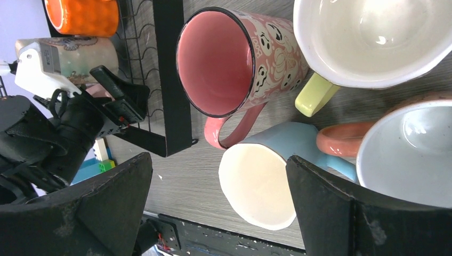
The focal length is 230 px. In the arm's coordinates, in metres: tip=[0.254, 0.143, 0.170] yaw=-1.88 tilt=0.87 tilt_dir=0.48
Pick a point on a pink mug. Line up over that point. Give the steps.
Pink mug: at (242, 65)
Where the gripper would land: (269, 134)
Gap right in the picture ≈ -0.071 m
Gap up in the picture ≈ 0.054 m
Picture right, in the arm's axes = (cos(yaw), sin(yaw)) = (cos(-1.88), sin(-1.88)) = (-0.304, -0.953)
Picture up, in the arm's axes = (-sin(yaw), cos(yaw)) = (0.953, -0.304)
Move = gap right * picture right + gap up * picture up = -0.071 * (-0.304, -0.953) + 0.054 * (0.953, -0.304) = (0.073, 0.051) m
Goal = tip + move = (0.254, 0.143) + (0.073, 0.051) = (0.327, 0.194) m
Length of the move = sqrt(0.073^2 + 0.051^2) = 0.089 m
Lined up before moving (within 0.02 m)? 0.089 >= 0.02, so no
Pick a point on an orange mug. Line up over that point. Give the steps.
Orange mug: at (80, 17)
Where the gripper would land: (269, 134)
Gap right in the picture ≈ -0.344 m
Gap up in the picture ≈ 0.126 m
Picture right, in the arm's axes = (cos(yaw), sin(yaw)) = (cos(-1.88), sin(-1.88)) = (-0.304, -0.953)
Picture up, in the arm's axes = (-sin(yaw), cos(yaw)) = (0.953, -0.304)
Move = gap right * picture right + gap up * picture up = -0.344 * (-0.304, -0.953) + 0.126 * (0.953, -0.304) = (0.225, 0.290) m
Goal = tip + move = (0.254, 0.143) + (0.225, 0.290) = (0.479, 0.433) m
Length of the move = sqrt(0.225^2 + 0.290^2) = 0.367 m
Lined up before moving (within 0.02 m)? 0.367 >= 0.02, so no
